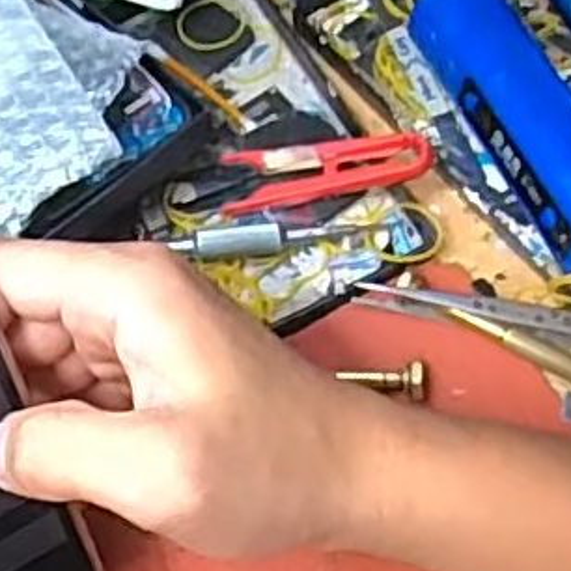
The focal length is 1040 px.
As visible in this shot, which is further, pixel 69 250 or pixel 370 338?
pixel 370 338

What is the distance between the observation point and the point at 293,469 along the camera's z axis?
0.27 meters

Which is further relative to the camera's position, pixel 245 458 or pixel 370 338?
pixel 370 338

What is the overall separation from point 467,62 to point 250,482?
20.6 cm

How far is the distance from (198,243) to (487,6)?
14.7 centimetres

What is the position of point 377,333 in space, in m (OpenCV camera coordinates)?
(0.034, 0.017, 0.384)

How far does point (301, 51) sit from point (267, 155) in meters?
0.06

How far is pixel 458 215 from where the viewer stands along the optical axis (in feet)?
1.33

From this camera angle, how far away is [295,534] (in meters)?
0.27

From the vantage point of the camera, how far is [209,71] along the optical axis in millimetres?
440

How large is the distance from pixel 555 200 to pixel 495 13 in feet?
0.28

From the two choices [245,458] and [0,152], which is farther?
[0,152]

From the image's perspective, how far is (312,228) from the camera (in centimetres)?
39.6

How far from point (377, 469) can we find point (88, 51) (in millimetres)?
192

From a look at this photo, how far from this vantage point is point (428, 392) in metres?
0.37

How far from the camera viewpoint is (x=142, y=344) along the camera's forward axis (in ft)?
0.88

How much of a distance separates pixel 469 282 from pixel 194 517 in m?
0.18

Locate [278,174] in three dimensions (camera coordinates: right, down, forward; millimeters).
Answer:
(-3, -43, 403)

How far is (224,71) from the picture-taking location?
44.1 cm

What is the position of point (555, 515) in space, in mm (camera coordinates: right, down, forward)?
(71, 60, 279)

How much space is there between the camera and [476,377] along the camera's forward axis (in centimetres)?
37.2
